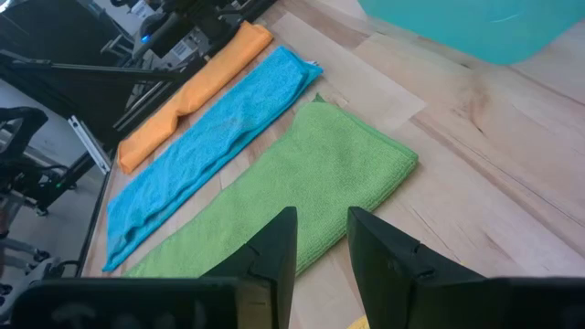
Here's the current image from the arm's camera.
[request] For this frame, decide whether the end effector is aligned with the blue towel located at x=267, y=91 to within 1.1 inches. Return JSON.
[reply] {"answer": false}
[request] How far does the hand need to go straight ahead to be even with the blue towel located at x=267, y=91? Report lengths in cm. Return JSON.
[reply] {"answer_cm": 33.4}
